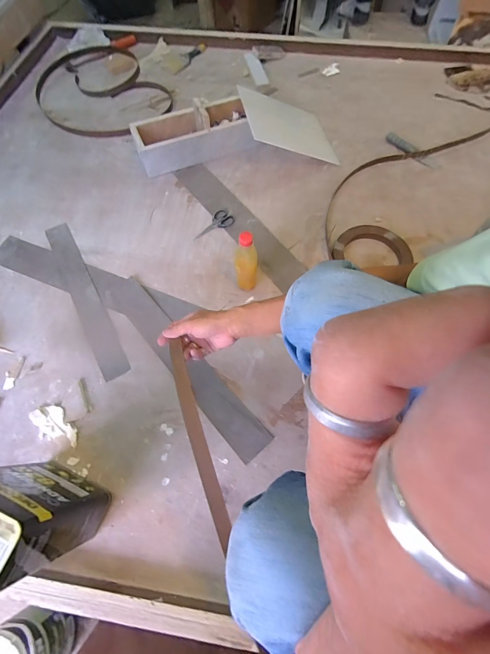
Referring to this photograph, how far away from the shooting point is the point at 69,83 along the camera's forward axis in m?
1.179

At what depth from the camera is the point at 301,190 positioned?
3.005 ft

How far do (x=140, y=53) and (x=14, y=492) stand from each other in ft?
5.335

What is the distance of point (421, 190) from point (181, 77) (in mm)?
1011

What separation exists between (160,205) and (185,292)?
1.096 feet

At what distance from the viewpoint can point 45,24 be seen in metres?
1.294

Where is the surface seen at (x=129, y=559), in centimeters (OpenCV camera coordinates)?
(-21.8, 43.7, 55.4)

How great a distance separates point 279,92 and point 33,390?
4.364 ft

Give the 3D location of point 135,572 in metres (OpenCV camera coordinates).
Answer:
(-0.201, 0.452, 0.541)

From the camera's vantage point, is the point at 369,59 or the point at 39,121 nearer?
the point at 39,121

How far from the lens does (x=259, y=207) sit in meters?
0.885

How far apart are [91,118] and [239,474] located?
1.292m

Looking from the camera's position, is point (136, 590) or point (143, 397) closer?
point (136, 590)

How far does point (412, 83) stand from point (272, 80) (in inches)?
22.02

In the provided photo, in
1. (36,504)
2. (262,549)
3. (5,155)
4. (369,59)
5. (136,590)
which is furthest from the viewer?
(369,59)

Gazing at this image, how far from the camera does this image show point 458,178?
3.109ft

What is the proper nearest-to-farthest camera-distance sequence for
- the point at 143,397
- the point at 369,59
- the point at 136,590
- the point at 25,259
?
the point at 136,590 < the point at 143,397 < the point at 25,259 < the point at 369,59

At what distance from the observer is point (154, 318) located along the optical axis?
0.739m

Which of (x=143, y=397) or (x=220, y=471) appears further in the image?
(x=143, y=397)

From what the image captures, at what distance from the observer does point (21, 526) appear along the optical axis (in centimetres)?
36.2

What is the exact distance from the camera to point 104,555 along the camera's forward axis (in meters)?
0.554

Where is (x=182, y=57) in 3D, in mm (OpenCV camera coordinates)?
(-257, -1108, 1210)

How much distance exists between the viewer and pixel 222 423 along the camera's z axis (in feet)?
2.056
